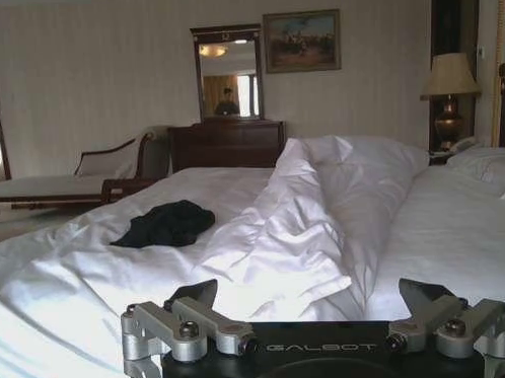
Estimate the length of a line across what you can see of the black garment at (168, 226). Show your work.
True size ~ 27.8 cm
Opposite edges: (122, 237), (213, 216)
Size in the image = sqrt((213 - 122)**2 + (237 - 216)**2) = 93 px
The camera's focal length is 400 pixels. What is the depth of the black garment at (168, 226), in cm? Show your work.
Distance from the camera = focal length * true size / size in the image = 400 * 27.8 / 93 = 119.6 cm
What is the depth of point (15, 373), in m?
0.85
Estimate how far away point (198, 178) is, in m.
2.13
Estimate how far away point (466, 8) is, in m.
3.12
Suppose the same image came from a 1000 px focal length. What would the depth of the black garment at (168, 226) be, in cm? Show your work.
Distance from the camera = focal length * true size / size in the image = 1000 * 27.8 / 93 = 298.9 cm
